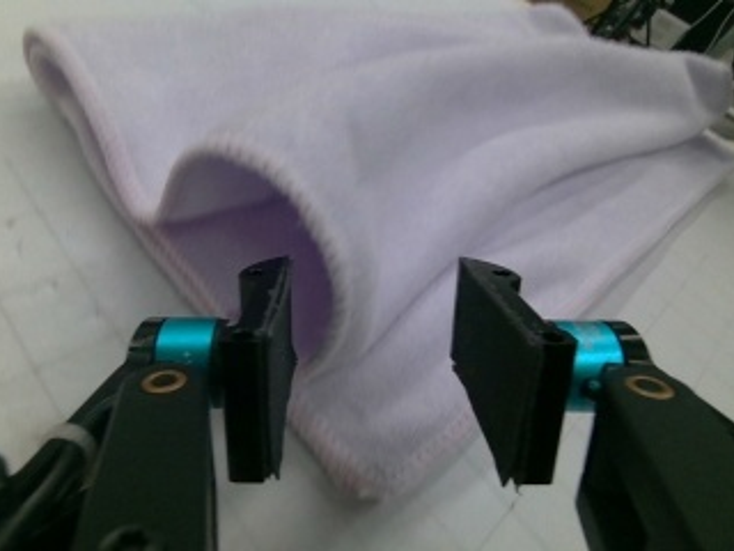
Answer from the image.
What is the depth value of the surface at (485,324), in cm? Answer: Roughly 8.8 centimetres.
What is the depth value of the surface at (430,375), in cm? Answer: Roughly 13.2 centimetres.
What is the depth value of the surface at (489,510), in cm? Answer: Roughly 13.2 centimetres.
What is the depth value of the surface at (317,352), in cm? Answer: Roughly 10.5 centimetres.
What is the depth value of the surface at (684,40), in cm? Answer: Roughly 277.9 centimetres.
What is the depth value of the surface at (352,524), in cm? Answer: Roughly 11.6 centimetres.
